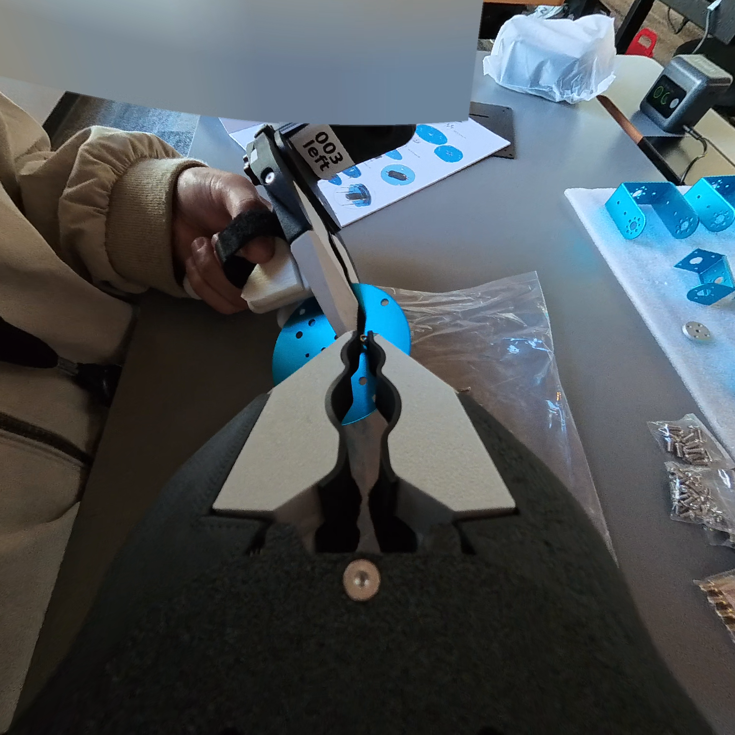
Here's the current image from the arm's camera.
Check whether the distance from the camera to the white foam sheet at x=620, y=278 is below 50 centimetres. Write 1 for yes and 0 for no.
1
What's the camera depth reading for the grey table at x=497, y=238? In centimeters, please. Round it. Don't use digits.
thirty-two centimetres
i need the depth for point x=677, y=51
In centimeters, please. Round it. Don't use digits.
one hundred forty centimetres
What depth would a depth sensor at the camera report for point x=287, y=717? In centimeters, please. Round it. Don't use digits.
four centimetres
